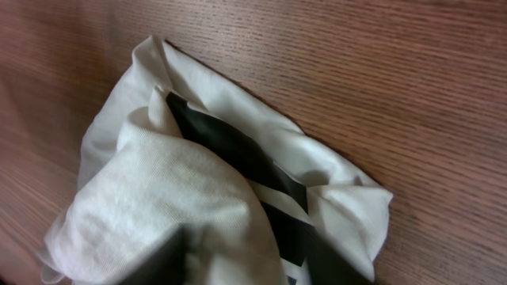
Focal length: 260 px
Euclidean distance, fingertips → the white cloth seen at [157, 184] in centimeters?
3.9 cm
